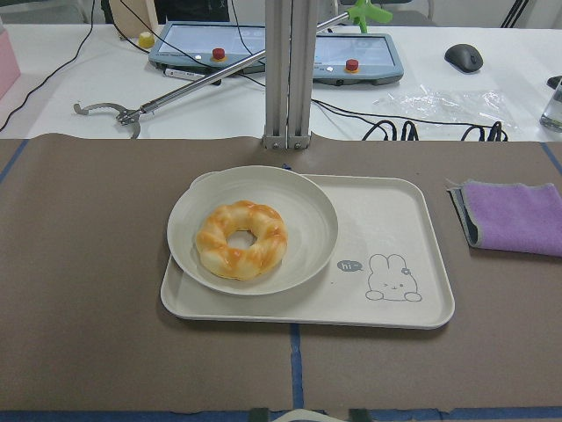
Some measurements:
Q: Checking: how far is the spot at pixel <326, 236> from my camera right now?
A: It's 484 millimeters away.
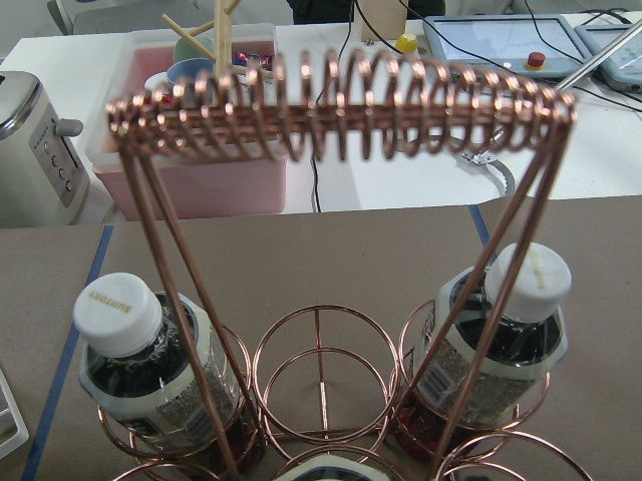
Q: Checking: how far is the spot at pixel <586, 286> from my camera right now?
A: It's 448 millimeters away.
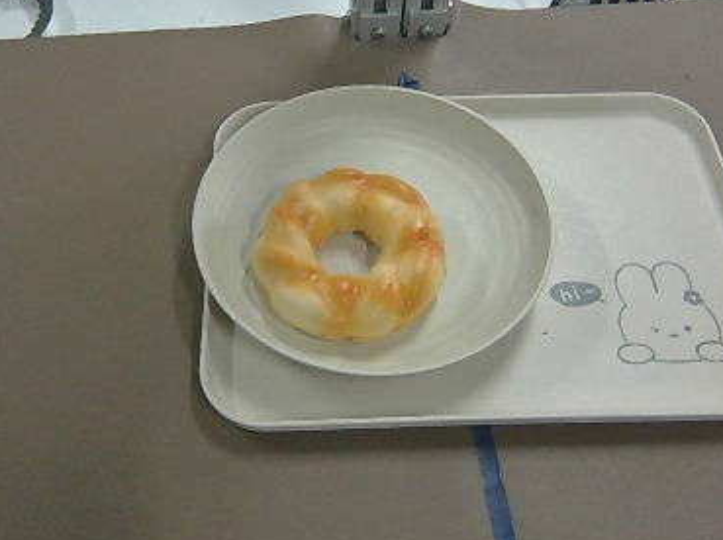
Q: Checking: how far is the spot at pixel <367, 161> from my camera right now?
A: It's 556 millimeters away.
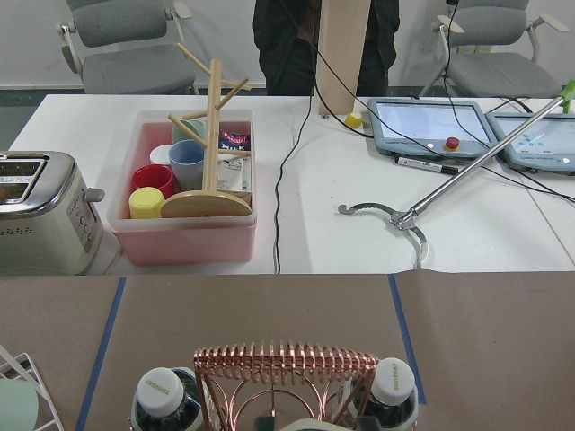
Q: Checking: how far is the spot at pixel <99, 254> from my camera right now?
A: It's 761 millimeters away.
